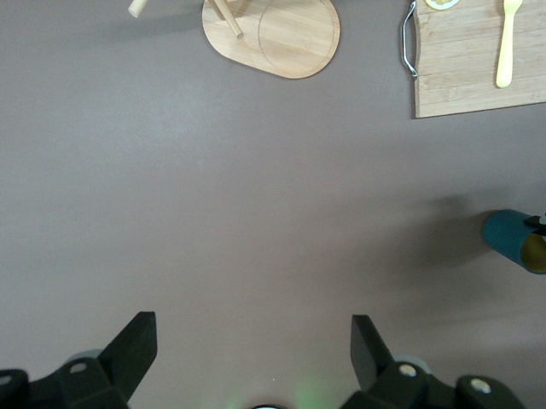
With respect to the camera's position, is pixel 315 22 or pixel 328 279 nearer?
pixel 315 22

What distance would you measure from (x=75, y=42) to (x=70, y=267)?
0.403 metres

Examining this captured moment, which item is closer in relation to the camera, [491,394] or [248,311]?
[491,394]

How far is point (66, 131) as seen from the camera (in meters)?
0.569

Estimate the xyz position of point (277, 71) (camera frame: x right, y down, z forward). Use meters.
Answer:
(0.003, -0.221, 0.531)

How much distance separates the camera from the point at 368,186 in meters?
0.580

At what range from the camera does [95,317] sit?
65.2cm

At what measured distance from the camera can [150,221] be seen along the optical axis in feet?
1.979

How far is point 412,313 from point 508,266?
0.195 m

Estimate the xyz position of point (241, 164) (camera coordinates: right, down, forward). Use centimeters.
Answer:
(-6.0, -7.7, 57.6)

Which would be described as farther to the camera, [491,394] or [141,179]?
[141,179]

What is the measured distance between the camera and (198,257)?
61.8 centimetres

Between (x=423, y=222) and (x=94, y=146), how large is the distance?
23.55 inches

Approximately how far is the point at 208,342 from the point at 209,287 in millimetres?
120

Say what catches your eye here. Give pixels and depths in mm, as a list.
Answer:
- cup [514,240]: 503 mm

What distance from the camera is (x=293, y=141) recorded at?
56.5cm

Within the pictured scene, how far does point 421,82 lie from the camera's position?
0.523 meters

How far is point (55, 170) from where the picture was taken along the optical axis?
58.4 centimetres
